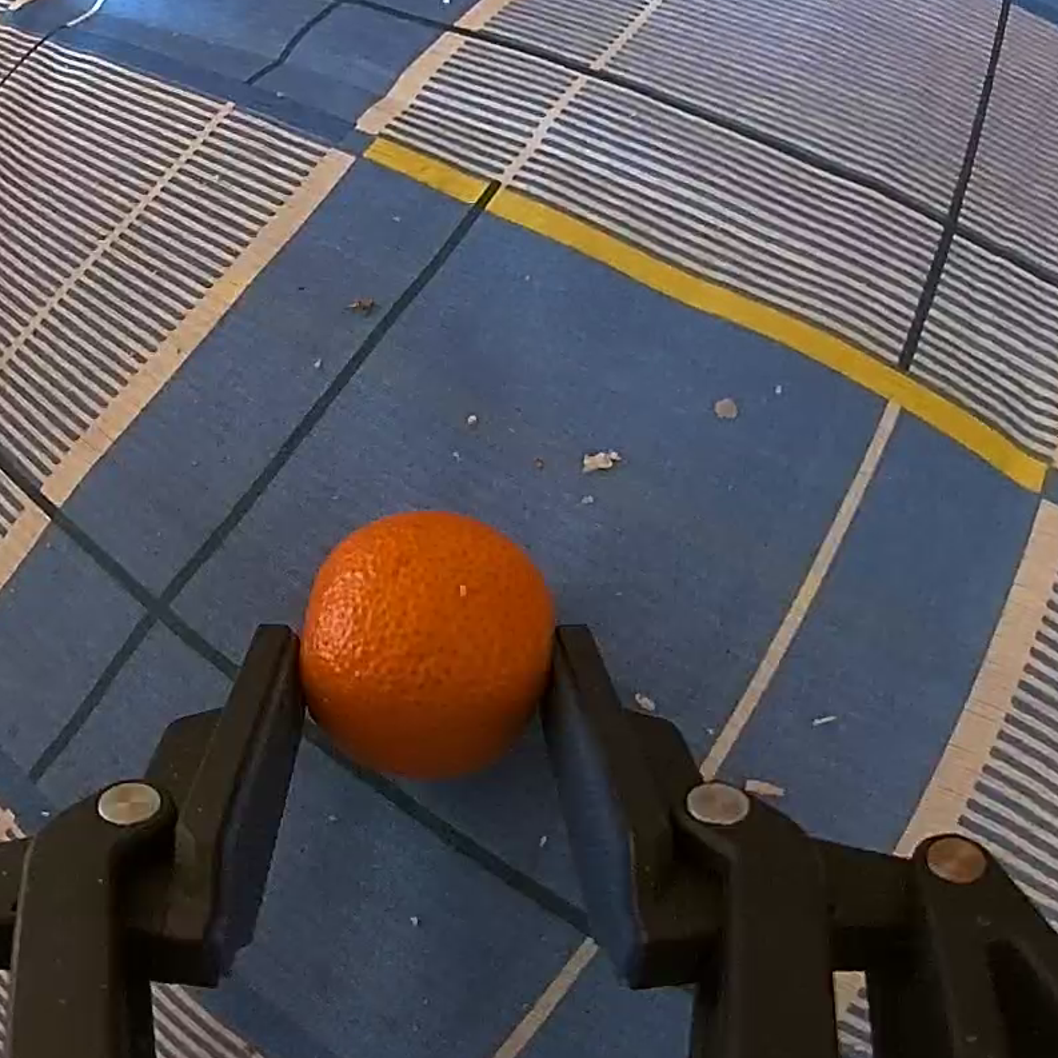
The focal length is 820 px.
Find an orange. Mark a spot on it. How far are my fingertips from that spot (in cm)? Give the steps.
Where the fingertips would meet: pixel (428, 655), depth ≈ 12.9 cm
Orange: pixel (428, 642), depth ≈ 10.3 cm
Forward = object depth - fingertip depth = 10.3 - 12.9 = -2.6 cm
Right of the fingertips ≈ 0.0 cm
Down from the fingertips ≈ -0.9 cm
Total distance = √(forward² + right² + down²) = √((-2.6)² + 0.0² + (-0.9)²) = 2.8 cm
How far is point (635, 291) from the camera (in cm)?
15.7
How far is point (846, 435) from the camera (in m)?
0.14
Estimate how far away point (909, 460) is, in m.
0.13
